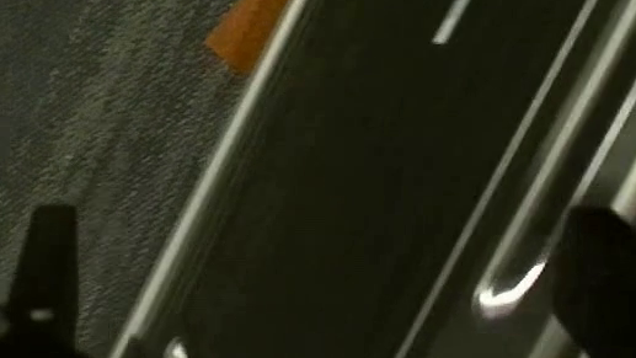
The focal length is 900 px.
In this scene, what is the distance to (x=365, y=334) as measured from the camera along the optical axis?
1.380ft

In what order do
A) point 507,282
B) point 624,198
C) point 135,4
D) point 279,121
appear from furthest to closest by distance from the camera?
point 135,4, point 279,121, point 507,282, point 624,198

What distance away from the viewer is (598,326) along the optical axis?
16.0 centimetres

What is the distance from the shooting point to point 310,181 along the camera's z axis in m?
0.584

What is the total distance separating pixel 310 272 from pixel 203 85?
45.7cm

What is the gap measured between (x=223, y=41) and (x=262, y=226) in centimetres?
32.5

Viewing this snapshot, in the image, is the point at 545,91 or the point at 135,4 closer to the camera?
the point at 545,91

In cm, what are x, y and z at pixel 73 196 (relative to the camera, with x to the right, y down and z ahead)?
(-25.7, 1.9, 92.9)

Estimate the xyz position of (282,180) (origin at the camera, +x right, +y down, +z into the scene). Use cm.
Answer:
(-2.6, 0.1, 64.6)

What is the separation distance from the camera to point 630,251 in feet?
0.497

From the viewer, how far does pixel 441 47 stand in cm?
46.7

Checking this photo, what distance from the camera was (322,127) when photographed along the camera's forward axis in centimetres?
60.2

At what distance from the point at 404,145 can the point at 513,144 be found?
104 millimetres

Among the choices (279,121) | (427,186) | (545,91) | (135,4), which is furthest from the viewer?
(135,4)

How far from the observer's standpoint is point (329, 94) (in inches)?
24.42

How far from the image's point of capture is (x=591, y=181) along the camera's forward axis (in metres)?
0.300

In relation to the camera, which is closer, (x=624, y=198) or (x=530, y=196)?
(x=624, y=198)

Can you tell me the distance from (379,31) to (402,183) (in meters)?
0.155

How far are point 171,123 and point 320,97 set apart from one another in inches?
13.19

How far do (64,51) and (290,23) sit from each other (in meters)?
0.263

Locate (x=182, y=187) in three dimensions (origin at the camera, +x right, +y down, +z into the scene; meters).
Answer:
(-0.143, 0.010, 0.954)

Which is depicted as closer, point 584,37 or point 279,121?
point 584,37

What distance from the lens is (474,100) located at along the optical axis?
1.335 feet
